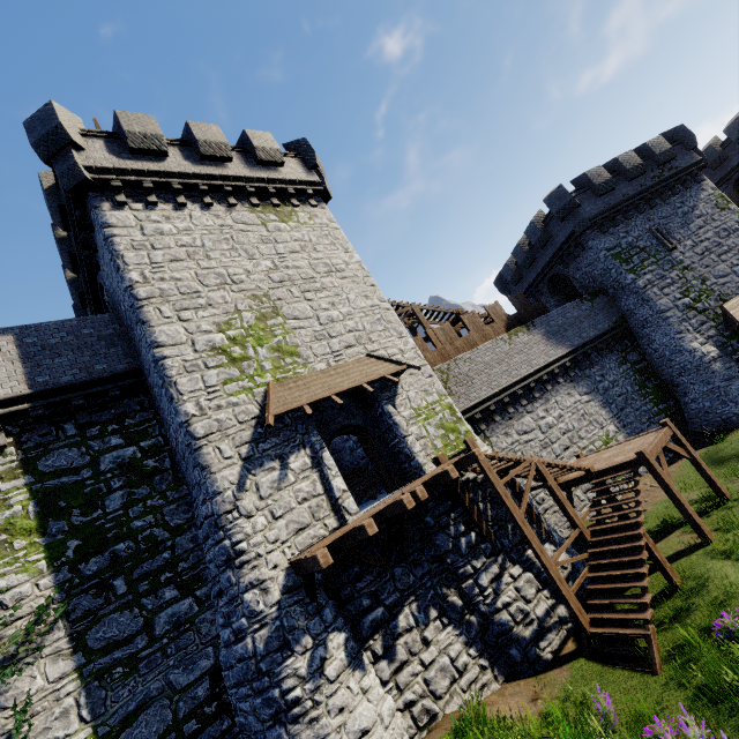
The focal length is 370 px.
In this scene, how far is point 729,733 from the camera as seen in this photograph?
648 cm

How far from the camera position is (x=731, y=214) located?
2370cm

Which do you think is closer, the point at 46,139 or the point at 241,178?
the point at 46,139

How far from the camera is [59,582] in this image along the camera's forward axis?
979 centimetres

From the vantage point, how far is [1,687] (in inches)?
327

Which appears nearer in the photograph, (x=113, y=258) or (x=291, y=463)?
(x=291, y=463)

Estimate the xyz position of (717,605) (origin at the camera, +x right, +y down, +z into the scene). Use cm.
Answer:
(852, 578, 904)

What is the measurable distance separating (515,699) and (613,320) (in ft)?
69.6

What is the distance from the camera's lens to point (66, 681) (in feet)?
29.5

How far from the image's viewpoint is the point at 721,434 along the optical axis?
728 inches

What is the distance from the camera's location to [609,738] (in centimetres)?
696

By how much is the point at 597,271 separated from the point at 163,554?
89.9ft

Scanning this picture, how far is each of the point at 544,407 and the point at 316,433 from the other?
1364 cm

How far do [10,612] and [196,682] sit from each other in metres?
4.95

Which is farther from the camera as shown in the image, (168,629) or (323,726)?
(168,629)

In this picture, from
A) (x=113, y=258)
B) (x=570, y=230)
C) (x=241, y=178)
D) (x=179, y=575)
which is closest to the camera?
(x=179, y=575)

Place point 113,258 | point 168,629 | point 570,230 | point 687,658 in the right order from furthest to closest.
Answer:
point 570,230 → point 113,258 → point 168,629 → point 687,658

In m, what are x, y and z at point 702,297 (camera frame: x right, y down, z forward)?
(19.74, -4.28, 21.89)

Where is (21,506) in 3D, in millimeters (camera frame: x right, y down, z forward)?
(-9621, 3781, 10211)

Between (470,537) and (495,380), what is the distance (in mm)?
9127

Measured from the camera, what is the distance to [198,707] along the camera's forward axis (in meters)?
9.76

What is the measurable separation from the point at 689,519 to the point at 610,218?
1910cm

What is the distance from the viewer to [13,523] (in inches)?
392
